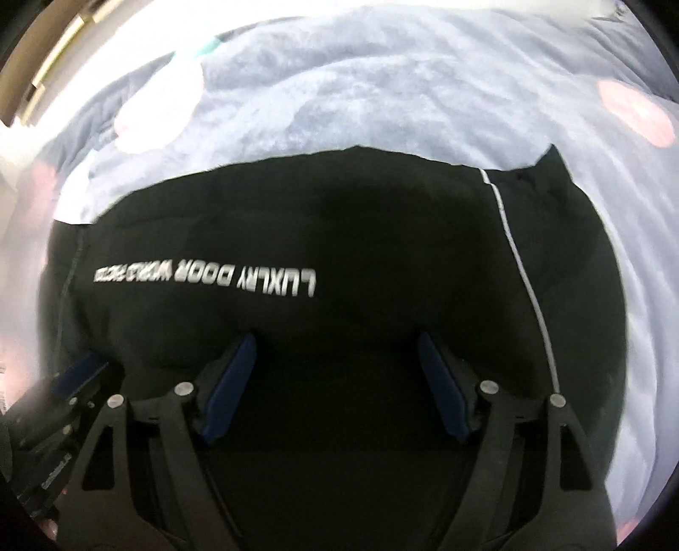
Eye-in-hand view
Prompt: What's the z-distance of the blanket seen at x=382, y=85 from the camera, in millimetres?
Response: The estimated depth of the blanket seen at x=382, y=85 from the camera is 193 mm.

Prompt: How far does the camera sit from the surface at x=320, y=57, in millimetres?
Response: Measured from the camera, the surface at x=320, y=57 is 204 mm away.

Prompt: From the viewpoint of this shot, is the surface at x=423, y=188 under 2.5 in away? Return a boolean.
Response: false

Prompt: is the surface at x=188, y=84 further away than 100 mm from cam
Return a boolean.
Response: true

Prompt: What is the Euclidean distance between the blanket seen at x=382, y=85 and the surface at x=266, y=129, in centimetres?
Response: Going straight from the blanket seen at x=382, y=85 to the surface at x=266, y=129 covers 11.7 cm.

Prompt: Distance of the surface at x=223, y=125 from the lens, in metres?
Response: The surface at x=223, y=125 appears at a camera distance of 0.232 m.

